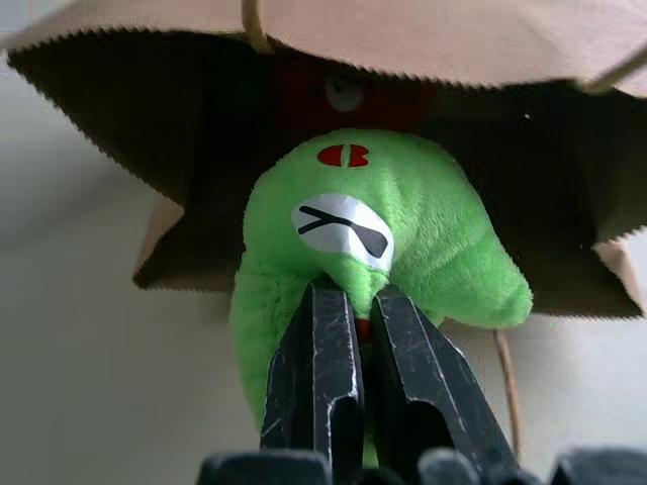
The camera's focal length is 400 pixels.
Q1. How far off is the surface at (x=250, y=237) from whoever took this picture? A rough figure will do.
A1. 10 cm

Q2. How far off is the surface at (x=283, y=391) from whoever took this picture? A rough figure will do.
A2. 6 cm

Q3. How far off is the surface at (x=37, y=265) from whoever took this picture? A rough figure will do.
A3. 20 cm

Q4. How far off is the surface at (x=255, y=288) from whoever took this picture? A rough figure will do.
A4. 10 cm

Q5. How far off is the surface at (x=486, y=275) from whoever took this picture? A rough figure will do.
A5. 10 cm

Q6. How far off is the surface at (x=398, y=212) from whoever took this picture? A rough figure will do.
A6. 10 cm

